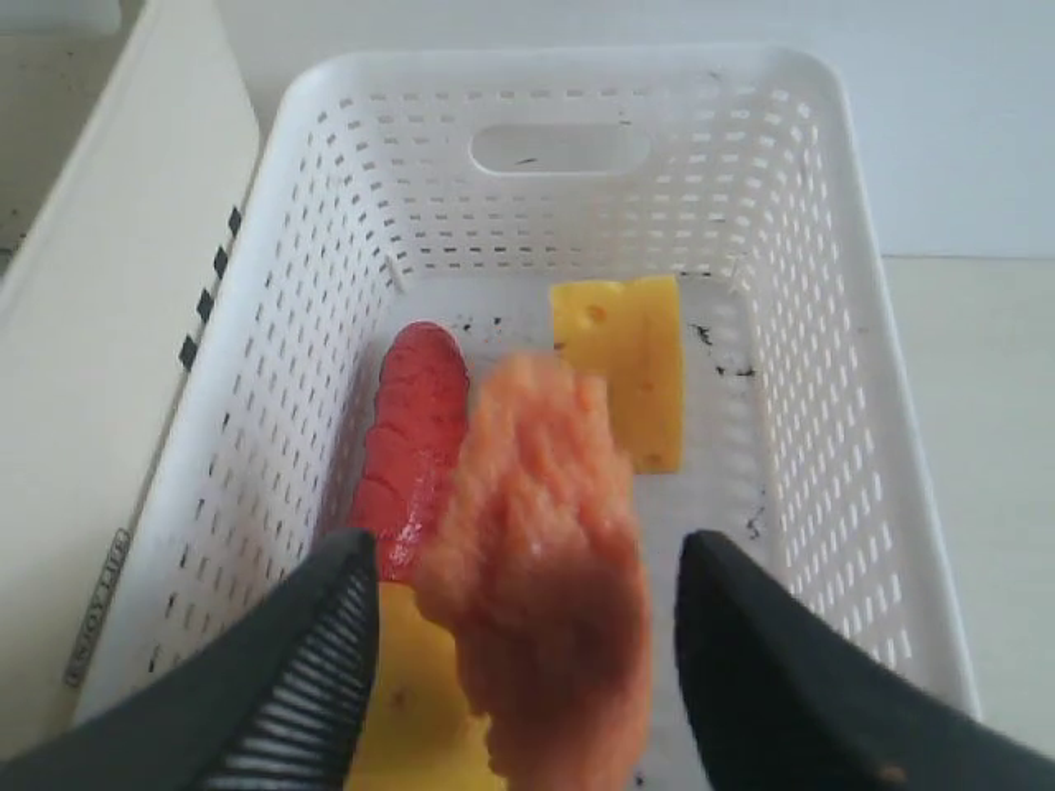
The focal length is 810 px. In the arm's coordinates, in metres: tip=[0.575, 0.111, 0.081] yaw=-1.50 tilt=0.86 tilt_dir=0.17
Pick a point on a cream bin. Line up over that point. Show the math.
Cream bin: at (116, 381)
Where the gripper would land: (520, 578)
Error right in the picture ≈ -0.074 m
Error up in the picture ≈ 0.037 m
Picture right, in the arm's axes = (cos(yaw), sin(yaw)) = (cos(-1.50), sin(-1.50)) = (0.071, -0.997)
Picture up, in the arm's axes = (-sin(yaw), cos(yaw)) = (0.997, 0.071)
Move = error right · picture right + error up · picture up = -0.074 · (0.071, -0.997) + 0.037 · (0.997, 0.071) = (0.032, 0.076) m
Target = tip + move = (0.575, 0.111) + (0.032, 0.076) = (0.607, 0.187) m
Distance to move = √(0.032² + 0.076²) = 0.082 m
Lined up already (within 0.02 m)? 0.082 ≥ 0.02, so no
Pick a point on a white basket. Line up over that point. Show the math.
White basket: at (811, 328)
Where the gripper would land: (520, 578)
Error right in the picture ≈ 0.067 m
Error up in the picture ≈ 0.075 m
Picture right, in the arm's axes = (cos(yaw), sin(yaw)) = (cos(-1.50), sin(-1.50)) = (0.071, -0.997)
Picture up, in the arm's axes = (-sin(yaw), cos(yaw)) = (0.997, 0.071)
Move = error right · picture right + error up · picture up = 0.067 · (0.071, -0.997) + 0.075 · (0.997, 0.071) = (0.080, -0.061) m
Target = tip + move = (0.575, 0.111) + (0.080, -0.061) = (0.655, 0.050) m
Distance to move = √(0.080² + (-0.061)²) = 0.101 m
Lined up already (within 0.02 m)? 0.101 ≥ 0.02, so no
